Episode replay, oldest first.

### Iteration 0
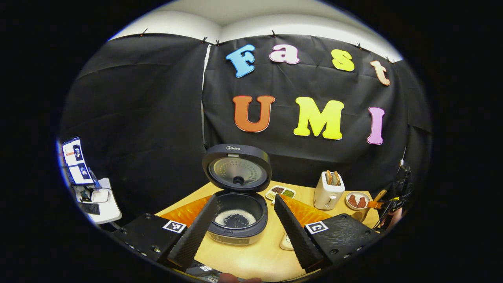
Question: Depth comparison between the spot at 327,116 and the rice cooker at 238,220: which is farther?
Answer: the spot at 327,116

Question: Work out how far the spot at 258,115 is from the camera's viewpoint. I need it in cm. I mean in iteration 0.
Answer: 85.0 centimeters


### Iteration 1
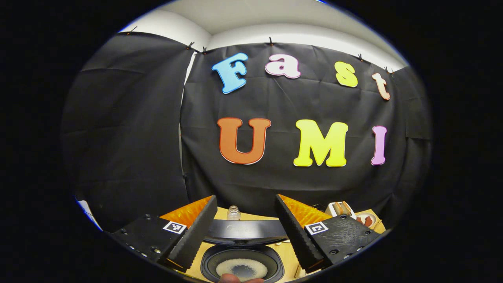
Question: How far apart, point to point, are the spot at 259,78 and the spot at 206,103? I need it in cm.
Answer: 37.8 centimeters

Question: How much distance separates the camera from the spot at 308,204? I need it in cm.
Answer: 62.9 centimeters

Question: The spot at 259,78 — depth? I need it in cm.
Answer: 66.8 centimeters

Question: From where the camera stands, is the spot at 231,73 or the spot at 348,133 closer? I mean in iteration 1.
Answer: the spot at 348,133

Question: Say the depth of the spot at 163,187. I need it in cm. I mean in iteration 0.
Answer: 76.6 centimeters

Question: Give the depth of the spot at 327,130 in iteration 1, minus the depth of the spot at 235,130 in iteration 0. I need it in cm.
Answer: -30.7 centimeters

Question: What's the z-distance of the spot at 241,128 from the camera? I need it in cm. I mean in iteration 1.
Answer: 70.1 centimeters

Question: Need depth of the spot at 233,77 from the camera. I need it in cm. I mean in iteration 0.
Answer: 84.5 centimeters

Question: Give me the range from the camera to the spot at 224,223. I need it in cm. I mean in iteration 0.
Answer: 37.6 centimeters

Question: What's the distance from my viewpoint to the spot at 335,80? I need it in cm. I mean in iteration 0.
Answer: 60.1 centimeters

